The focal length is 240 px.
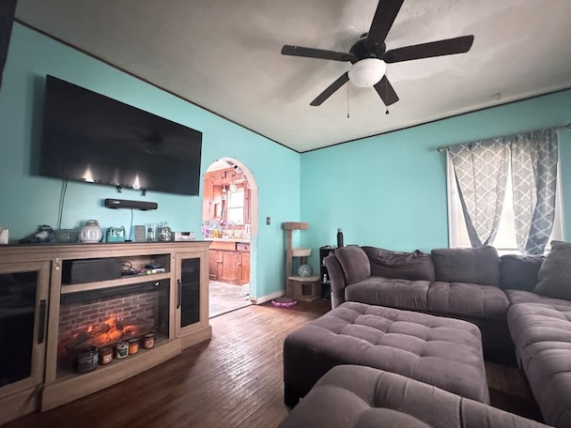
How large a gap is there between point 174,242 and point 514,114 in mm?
4029

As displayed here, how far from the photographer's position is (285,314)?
3.15 m

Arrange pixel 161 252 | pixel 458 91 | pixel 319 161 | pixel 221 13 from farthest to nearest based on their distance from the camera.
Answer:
pixel 319 161 → pixel 458 91 → pixel 161 252 → pixel 221 13

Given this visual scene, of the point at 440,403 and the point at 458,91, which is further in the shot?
the point at 458,91

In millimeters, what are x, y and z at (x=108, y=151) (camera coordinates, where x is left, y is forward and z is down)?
(1522, 2095, -536)

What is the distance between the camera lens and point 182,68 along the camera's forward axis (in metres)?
2.31

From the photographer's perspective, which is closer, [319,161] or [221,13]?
[221,13]

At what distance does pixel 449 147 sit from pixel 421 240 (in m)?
1.28

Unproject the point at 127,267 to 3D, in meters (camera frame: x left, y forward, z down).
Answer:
(1.36, 2.08, 0.46)

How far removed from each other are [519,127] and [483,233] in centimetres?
130

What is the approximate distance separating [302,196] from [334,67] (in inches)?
101

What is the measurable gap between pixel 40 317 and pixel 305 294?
3080mm

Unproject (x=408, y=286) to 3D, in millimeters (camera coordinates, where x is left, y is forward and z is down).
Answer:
(-1247, 2436, 742)

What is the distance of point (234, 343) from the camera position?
2319 millimetres

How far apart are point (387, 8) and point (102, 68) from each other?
2.38 m

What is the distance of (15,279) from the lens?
56.1 inches

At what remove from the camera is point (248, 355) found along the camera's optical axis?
210 cm

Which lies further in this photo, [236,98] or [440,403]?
[236,98]

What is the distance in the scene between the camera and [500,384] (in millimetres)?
1670

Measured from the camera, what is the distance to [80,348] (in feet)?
5.70

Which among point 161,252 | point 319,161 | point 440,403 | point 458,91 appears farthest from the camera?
point 319,161

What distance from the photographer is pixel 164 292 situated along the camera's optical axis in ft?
7.10

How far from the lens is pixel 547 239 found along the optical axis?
255 centimetres
